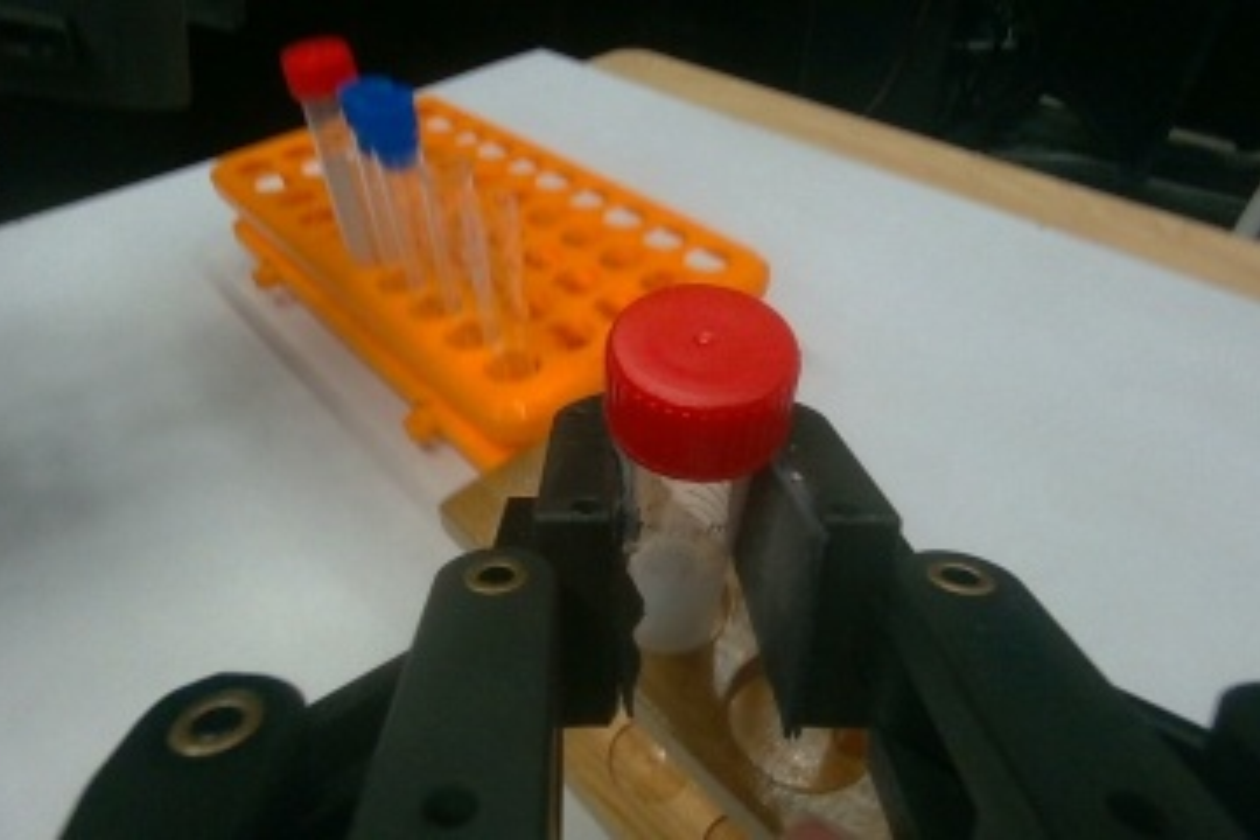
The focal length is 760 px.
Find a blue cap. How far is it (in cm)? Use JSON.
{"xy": [379, 110], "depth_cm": 21.2}
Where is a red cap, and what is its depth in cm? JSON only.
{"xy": [705, 351], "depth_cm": 8.1}
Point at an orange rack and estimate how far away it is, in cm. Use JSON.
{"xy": [610, 246], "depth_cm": 28.8}
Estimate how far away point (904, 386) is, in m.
0.30
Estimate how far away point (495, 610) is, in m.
0.07
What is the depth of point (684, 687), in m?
0.10
